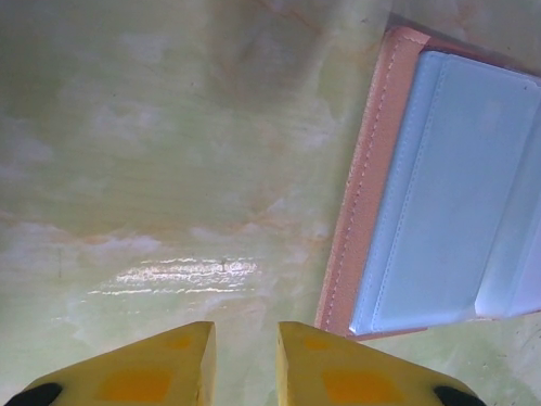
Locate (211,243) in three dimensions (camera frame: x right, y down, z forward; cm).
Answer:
(-1.6, 1.1, 11.9)

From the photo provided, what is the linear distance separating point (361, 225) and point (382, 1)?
0.222ft

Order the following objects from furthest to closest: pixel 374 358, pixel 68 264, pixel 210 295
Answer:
pixel 210 295 → pixel 68 264 → pixel 374 358

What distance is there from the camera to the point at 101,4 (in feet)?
0.283

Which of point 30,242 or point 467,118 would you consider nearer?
point 30,242

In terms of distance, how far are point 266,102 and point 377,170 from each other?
4.4cm

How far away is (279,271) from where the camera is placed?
0.442 feet

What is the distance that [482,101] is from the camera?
0.143m

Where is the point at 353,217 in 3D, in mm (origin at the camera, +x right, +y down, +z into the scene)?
(26, 5, 138)

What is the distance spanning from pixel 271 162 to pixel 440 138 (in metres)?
0.058

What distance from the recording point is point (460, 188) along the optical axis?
15.1cm

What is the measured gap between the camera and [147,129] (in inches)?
3.93

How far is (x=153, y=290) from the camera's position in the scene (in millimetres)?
114

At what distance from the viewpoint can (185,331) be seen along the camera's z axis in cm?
8.5

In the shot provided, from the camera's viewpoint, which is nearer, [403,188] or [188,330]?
[188,330]

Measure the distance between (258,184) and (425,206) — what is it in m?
0.061

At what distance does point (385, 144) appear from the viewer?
134 millimetres

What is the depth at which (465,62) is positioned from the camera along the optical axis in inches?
5.28

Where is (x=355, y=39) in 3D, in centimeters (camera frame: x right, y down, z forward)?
(2.4, -4.7, 12.3)

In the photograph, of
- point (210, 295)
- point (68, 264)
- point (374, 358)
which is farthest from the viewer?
point (210, 295)

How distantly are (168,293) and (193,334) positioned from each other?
0.036 m

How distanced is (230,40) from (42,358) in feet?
0.302

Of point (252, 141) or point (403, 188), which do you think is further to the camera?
point (403, 188)
